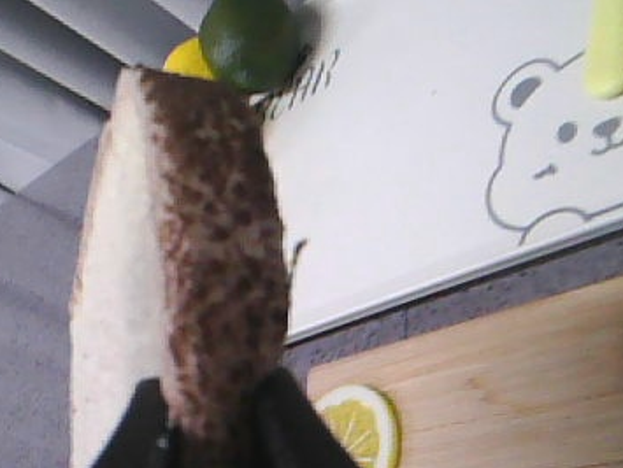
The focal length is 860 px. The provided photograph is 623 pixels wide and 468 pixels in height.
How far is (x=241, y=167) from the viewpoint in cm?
11.4

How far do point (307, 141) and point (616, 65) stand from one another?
0.20 meters

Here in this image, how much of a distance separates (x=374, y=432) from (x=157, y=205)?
0.836 feet

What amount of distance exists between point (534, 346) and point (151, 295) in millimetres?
225

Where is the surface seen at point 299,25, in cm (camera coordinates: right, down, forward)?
(-0.8, -14.2, 58.8)

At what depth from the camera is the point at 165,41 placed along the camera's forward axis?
75.6cm

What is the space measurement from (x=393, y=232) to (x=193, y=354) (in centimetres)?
32.7

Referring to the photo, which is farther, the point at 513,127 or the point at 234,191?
the point at 513,127

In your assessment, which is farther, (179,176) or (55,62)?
(55,62)

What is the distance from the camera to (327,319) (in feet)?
1.38

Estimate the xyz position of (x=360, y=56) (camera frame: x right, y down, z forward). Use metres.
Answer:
(0.029, -0.107, 0.526)

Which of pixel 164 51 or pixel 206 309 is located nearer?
pixel 206 309

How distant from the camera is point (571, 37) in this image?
403 millimetres

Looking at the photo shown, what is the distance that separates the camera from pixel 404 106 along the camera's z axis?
0.47 m

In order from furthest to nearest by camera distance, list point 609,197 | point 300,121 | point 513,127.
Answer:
point 300,121 → point 513,127 → point 609,197

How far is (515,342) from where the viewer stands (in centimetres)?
32.8

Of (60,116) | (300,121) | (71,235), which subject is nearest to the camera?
(300,121)

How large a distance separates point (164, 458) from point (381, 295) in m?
0.31

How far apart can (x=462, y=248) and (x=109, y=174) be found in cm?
26.3

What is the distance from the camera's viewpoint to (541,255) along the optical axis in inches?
13.85

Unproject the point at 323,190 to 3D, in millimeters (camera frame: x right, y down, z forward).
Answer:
(7, -25, 487)

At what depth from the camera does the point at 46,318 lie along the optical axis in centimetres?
69.0

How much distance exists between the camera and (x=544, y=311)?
0.33m
